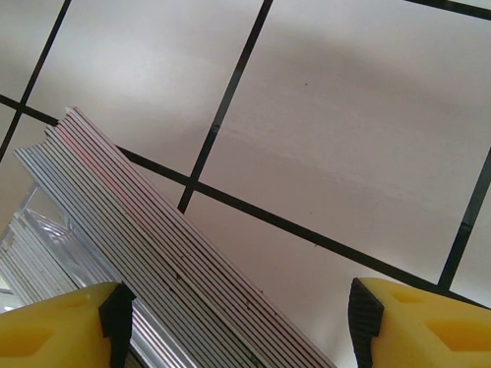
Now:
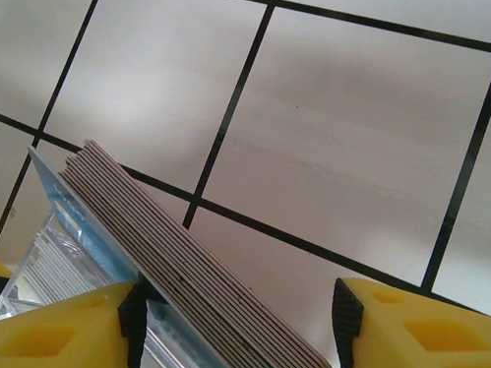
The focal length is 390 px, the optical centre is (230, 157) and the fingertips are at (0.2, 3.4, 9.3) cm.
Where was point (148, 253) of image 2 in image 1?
[138, 243]
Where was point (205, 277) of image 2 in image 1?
[206, 276]
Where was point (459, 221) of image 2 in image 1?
[478, 225]
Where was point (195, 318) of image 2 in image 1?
[192, 322]
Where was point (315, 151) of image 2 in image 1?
[322, 139]
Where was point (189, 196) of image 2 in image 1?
[185, 179]
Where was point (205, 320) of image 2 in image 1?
[204, 325]
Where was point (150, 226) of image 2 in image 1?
[141, 212]
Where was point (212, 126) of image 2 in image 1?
[208, 110]
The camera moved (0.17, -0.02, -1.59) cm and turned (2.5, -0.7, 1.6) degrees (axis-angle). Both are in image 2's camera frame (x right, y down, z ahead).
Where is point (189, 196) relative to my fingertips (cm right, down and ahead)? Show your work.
Match in image 1: (185, 179)
Lens distortion: small
With the camera's turn undone = (185, 179) rotated by (-2.5, 0.7, -1.6) degrees = (191, 197)
Shift in x = 191 − 189 = 2 px, too small to triangulate
Estimated depth ≈ 17.9 cm
Right of the camera = (x − centre x) × depth ÷ focal length = (189 − 230) × 17.9 ÷ 390 = -1.9 cm
Down from the camera = (y − centre y) × depth ÷ focal length = (196 − 157) × 17.9 ÷ 390 = 1.8 cm
Offset = (right, down, depth) − fingertips = (-1.9, 1.8, 17.9) − (0.2, 3.4, 9.3) = (-2.1, -1.6, 8.6) cm
If I closed now, would that point be between the fingertips? no
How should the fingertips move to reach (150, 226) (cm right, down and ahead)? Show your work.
Match in image 1: (141, 212)
Lens distortion: small
With the camera's turn undone = (141, 212) rotated by (-2.5, 0.7, -1.6) degrees = (147, 232)
Shift in y = 232 − 226 = 6 px, too small to triangulate
Estimated depth ≈ 9.4 cm
Right of the camera = (x − centre x) × depth ÷ focal length = (150 − 230) × 9.4 ÷ 390 = -1.9 cm
Down from the camera = (y − centre y) × depth ÷ focal length = (226 − 157) × 9.4 ÷ 390 = 1.7 cm
Offset = (right, down, depth) − fingertips = (-1.9, 1.7, 9.4) − (0.2, 3.4, 9.3) = (-2.1, -1.7, 0.1) cm
If I closed now, would that point be between the fingertips? maybe
